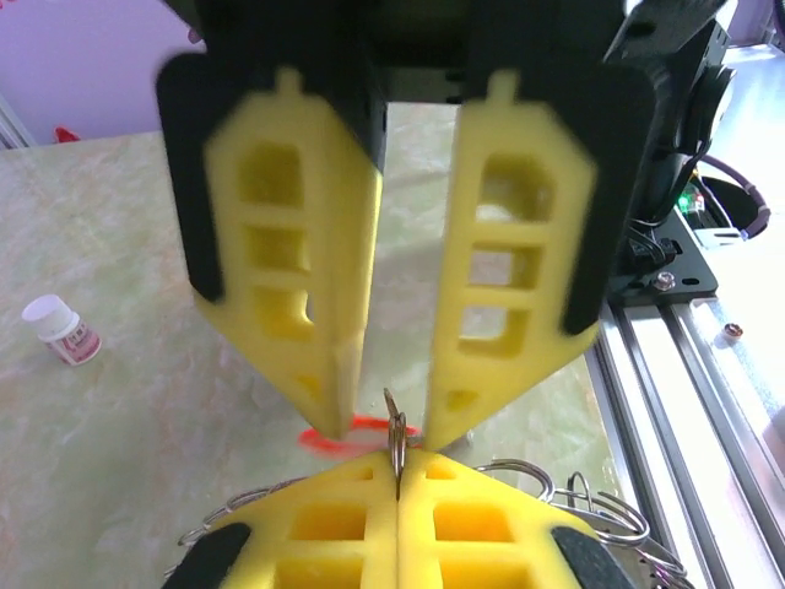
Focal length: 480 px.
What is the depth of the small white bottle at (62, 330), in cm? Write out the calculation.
Actual span ≈ 5.5 cm
Edges: (33, 301), (90, 358)
Span in the image = √((90 - 33)² + (358 - 301)²) = 81 px
Distance = focal length × actual span / span in the image = 480 × 5.5 / 81 = 32.6 cm
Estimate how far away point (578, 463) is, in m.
0.256
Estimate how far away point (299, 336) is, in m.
0.085
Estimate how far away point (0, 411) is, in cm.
33.9
